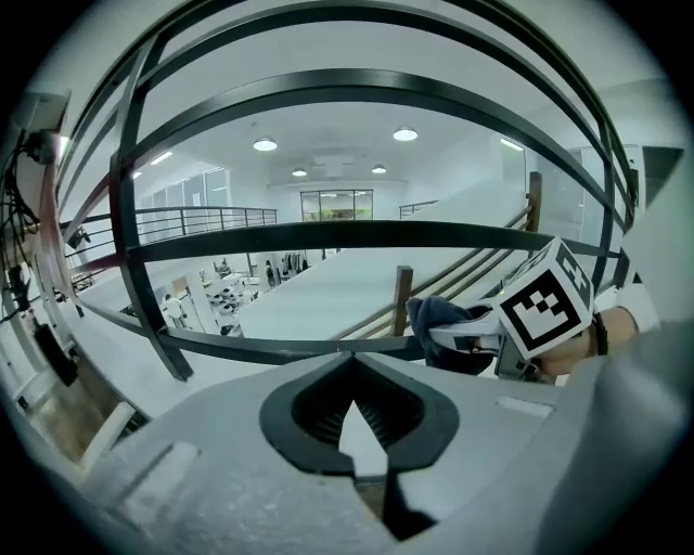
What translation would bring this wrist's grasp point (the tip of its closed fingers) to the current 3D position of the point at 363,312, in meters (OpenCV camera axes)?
(0.145, 0.404, 1.811)

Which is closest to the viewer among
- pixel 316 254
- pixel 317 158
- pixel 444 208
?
pixel 444 208

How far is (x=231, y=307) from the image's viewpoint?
4028 mm

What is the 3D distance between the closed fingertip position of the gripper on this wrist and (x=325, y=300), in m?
1.81

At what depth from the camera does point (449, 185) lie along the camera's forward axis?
359.9 cm

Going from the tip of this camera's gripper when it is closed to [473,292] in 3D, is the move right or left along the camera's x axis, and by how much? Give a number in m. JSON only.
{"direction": "right", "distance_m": 1.554}

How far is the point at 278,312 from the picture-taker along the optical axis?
1923mm

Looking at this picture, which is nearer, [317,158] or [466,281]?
[466,281]

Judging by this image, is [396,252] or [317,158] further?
[317,158]

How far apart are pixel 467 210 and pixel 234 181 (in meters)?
5.95

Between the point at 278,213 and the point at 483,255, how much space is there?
7.85m

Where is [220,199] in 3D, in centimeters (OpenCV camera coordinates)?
(-395.3, -226.3, 396.9)

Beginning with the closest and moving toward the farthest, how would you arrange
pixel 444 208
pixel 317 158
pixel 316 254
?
pixel 444 208, pixel 317 158, pixel 316 254

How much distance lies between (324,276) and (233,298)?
3905 millimetres

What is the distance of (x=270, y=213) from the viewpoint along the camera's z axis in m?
6.63

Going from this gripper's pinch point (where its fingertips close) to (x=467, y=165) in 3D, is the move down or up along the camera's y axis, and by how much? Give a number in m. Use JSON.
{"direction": "up", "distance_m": 2.434}

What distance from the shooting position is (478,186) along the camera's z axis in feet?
4.82

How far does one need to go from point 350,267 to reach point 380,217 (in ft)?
21.11

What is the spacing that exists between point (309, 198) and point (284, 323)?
678.8 cm

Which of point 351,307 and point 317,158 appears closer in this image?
point 351,307

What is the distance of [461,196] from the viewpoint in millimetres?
1512

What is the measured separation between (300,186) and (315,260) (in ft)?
11.83

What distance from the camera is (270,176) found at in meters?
6.04

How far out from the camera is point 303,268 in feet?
25.63

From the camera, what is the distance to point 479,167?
2.43 meters

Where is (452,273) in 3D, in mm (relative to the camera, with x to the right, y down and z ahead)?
(1195, -8, 1755)

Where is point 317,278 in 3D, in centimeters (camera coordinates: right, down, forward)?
(-37.4, 4.1, 179.5)
